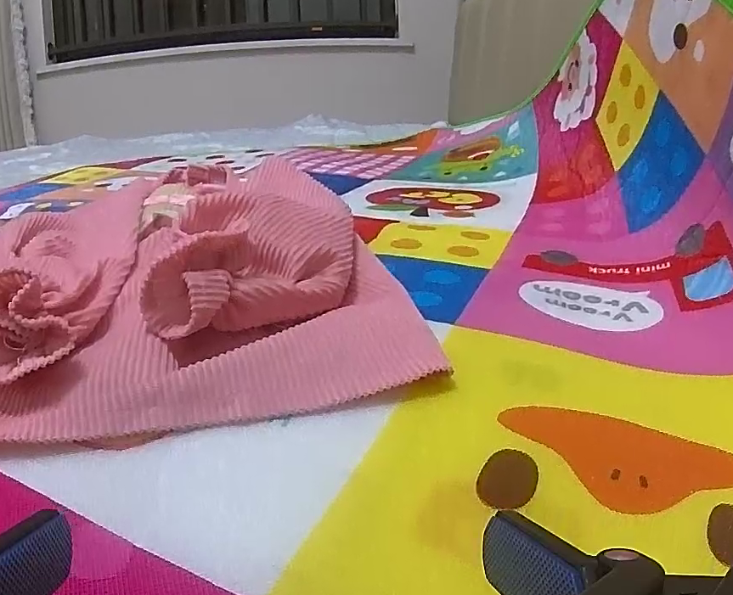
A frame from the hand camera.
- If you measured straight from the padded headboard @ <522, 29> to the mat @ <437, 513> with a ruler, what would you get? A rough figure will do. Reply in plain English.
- The real-world distance between the padded headboard @ <522, 29> and the mat @ <437, 513> is approximately 85 centimetres.
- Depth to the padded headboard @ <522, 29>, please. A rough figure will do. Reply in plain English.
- The range from the camera to the padded headboard @ <522, 29> is 87 centimetres.
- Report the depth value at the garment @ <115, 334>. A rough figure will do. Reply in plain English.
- Along the camera's viewing axis, the garment @ <115, 334> is 25 centimetres out.
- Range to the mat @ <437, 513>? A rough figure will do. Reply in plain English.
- In this image, the depth of the mat @ <437, 513> is roughly 20 centimetres.
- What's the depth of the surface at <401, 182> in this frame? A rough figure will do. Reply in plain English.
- The surface at <401, 182> is at a depth of 71 centimetres.
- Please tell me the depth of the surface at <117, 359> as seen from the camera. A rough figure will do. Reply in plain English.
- From where the picture was taken, the surface at <117, 359> is about 24 centimetres away.
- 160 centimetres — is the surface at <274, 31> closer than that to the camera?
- No.
